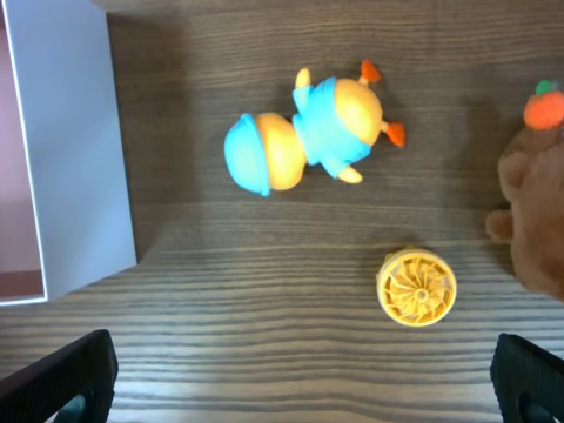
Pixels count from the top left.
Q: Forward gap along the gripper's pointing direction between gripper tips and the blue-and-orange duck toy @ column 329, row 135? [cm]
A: The blue-and-orange duck toy @ column 329, row 135 is 15.5 cm ahead.
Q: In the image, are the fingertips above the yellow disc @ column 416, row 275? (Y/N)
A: N.
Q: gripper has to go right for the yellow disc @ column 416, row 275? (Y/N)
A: Y.
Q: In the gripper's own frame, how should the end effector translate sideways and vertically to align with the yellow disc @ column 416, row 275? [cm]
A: The gripper should go 7.0 cm to the right and 7.0 cm down.
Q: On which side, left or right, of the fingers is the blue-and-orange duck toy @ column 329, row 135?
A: Looks like right.
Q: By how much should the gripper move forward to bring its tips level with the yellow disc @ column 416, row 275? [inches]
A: It's 5.4 in.
